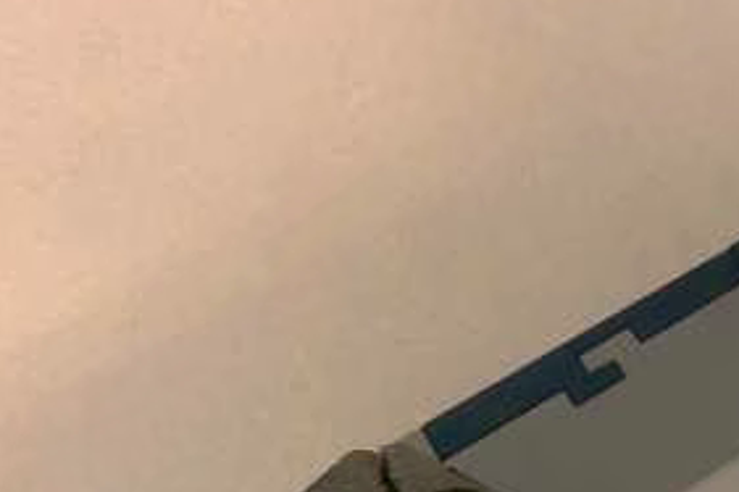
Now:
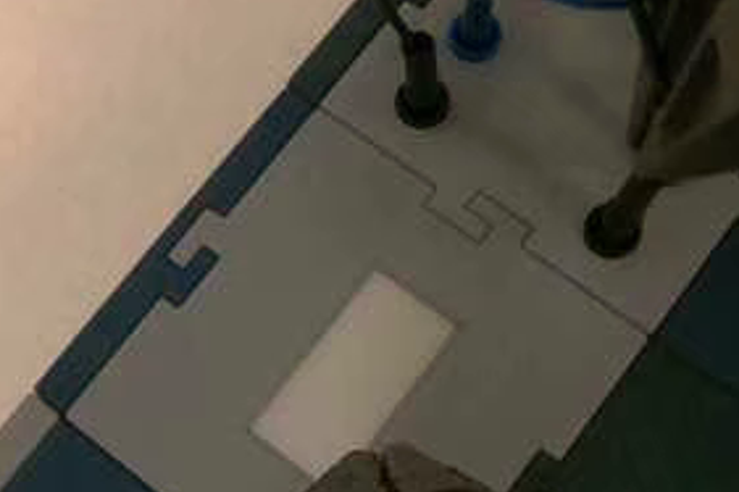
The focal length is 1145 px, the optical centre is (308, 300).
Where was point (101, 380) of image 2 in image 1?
[489, 441]
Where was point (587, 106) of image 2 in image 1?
out of view
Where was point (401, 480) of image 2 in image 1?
on the gripper
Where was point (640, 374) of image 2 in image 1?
out of view
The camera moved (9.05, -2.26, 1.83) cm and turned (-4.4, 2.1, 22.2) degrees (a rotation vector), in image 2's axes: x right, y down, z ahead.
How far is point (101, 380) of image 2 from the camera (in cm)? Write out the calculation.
In image 1: (489, 441)
Lens distortion: small
Corrected for the turn = (489, 441) rotated by (4.4, -2.1, -22.2) degrees = (469, 284)
Shift in x = 469 - 101 = 368 px
Pixels from centre = 469 - 308 = 161 px
Depth = (focal length * move right - pixels from centre * move ahead) / shift = (1145 * 9.05 - 161 * 1.83) / 368 = (10362.25 - 294.63) / 368 = 10067.62 / 368 = 27.4 cm
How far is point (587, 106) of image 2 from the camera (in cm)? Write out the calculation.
In image 1: out of view, so can't triangulate
Estimated depth ≈ 28.5 cm
